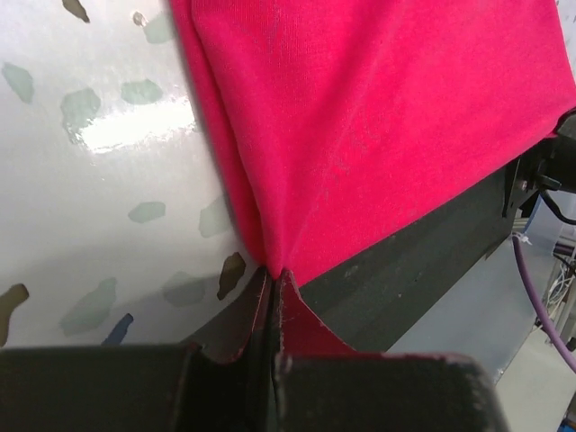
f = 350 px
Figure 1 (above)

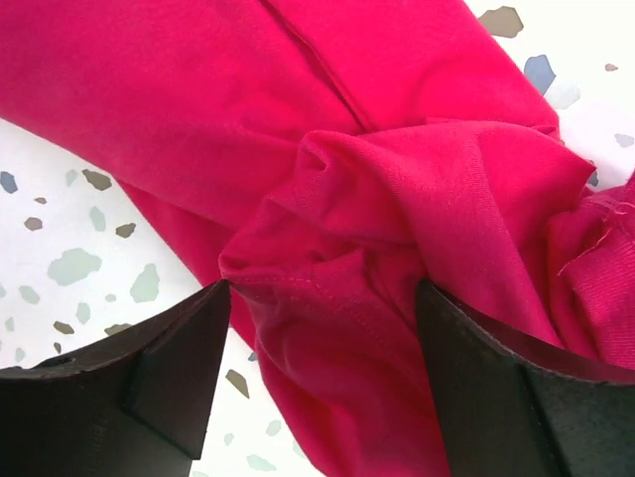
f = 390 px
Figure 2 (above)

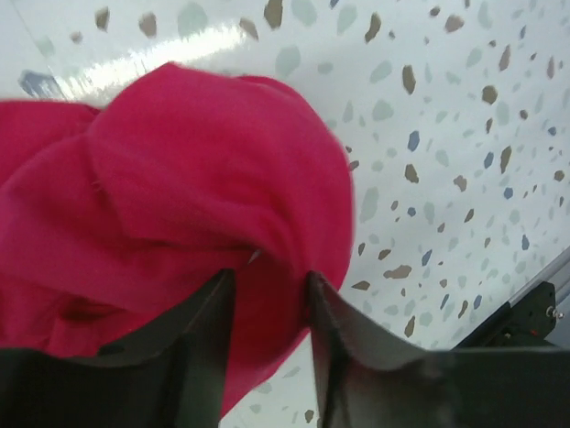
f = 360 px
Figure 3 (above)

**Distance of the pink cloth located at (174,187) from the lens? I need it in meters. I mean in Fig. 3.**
0.132

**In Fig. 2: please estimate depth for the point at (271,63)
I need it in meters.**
0.144

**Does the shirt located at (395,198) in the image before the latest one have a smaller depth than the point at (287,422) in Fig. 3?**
Yes.

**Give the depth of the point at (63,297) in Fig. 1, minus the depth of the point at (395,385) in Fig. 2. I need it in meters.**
-0.042

